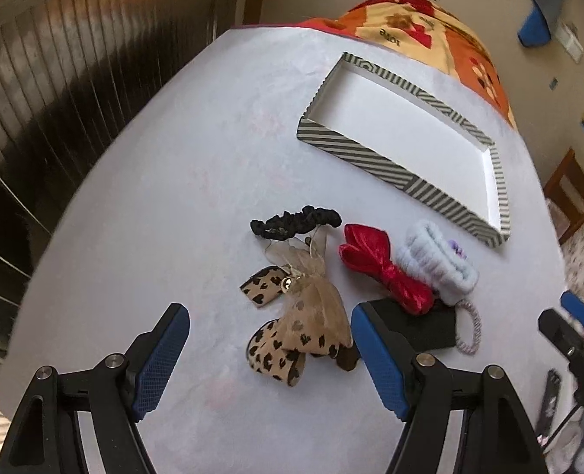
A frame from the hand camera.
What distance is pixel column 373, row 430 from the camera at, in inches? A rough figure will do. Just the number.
7
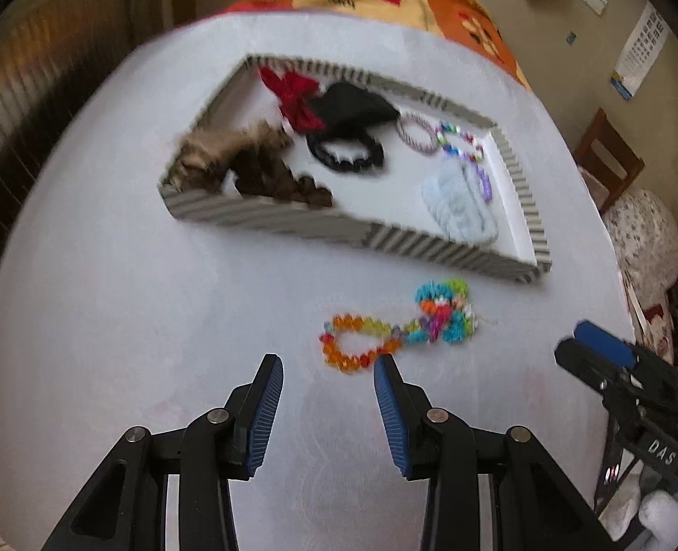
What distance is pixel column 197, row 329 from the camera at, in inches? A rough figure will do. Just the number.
6
